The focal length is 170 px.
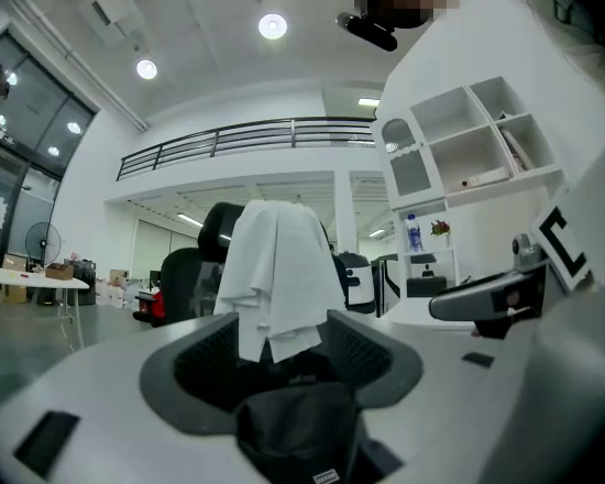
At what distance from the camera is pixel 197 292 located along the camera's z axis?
32.8 centimetres

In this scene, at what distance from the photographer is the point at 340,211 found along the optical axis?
231.5cm

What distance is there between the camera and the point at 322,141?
269.7 cm

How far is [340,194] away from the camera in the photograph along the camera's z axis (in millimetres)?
2353

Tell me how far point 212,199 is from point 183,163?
1193mm

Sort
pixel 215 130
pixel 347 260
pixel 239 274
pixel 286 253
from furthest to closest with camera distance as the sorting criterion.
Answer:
pixel 215 130 → pixel 347 260 → pixel 286 253 → pixel 239 274

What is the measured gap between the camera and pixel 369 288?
51.95 inches

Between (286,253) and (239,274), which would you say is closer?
(239,274)

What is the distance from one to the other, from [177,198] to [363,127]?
4.471 meters

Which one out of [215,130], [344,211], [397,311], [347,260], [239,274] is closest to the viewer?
[239,274]

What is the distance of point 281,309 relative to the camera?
0.322 metres

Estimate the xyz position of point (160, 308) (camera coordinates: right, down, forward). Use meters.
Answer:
(-1.269, 0.630, 1.132)

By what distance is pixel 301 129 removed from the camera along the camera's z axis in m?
2.747

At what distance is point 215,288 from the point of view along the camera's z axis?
345mm

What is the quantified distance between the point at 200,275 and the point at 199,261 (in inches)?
1.38

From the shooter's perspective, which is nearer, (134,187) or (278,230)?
(278,230)

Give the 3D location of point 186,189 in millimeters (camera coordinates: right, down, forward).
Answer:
(-2242, -1012, 2660)

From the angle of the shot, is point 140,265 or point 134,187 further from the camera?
point 140,265

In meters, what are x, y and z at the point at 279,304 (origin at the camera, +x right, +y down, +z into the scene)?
(-0.044, 0.127, 0.324)

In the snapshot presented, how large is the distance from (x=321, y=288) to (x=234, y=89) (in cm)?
473.5

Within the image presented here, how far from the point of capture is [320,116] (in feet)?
9.481

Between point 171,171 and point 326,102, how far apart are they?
3.915m

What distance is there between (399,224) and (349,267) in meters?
0.577
